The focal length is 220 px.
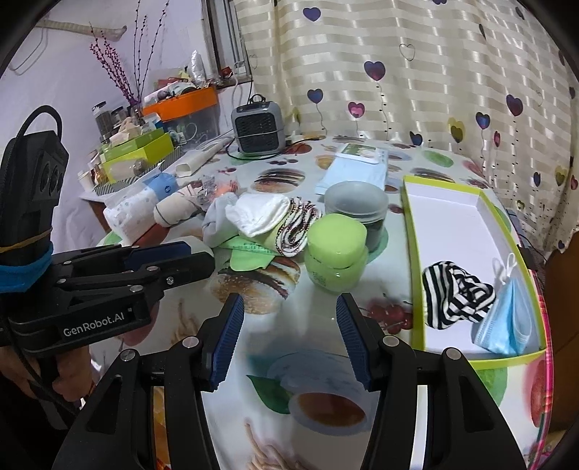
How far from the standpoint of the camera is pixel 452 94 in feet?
1.256

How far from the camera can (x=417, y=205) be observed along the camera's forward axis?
0.295m

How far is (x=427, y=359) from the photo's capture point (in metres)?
0.066

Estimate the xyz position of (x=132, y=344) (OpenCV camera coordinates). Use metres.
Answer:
(-0.172, 0.112, 0.182)

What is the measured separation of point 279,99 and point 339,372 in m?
0.704

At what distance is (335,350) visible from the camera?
16.8 centimetres

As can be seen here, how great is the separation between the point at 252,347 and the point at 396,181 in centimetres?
35.7

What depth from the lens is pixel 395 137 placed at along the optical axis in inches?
22.03

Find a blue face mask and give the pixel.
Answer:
(503, 322)

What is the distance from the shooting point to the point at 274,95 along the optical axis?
578 millimetres

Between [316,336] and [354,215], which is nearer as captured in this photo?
[316,336]

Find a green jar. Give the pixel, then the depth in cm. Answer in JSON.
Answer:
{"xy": [335, 257], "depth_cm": 17.4}

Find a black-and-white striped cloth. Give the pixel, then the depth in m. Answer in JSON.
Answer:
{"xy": [454, 295], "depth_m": 0.146}

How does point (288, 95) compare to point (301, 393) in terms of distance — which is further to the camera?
point (288, 95)

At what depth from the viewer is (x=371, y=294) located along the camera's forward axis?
0.204 metres

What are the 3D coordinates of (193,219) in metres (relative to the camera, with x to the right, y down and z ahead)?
(-0.157, -0.039, 0.346)

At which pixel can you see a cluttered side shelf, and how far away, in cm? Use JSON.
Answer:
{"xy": [145, 152], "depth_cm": 53.8}

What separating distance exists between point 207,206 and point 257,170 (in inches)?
7.20

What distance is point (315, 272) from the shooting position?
19.8cm

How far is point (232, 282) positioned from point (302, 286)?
76mm

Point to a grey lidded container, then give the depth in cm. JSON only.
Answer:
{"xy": [356, 206], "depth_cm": 21.5}

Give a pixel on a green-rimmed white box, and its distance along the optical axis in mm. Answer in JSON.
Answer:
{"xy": [467, 231], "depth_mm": 241}

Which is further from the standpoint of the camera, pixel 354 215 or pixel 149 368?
pixel 354 215
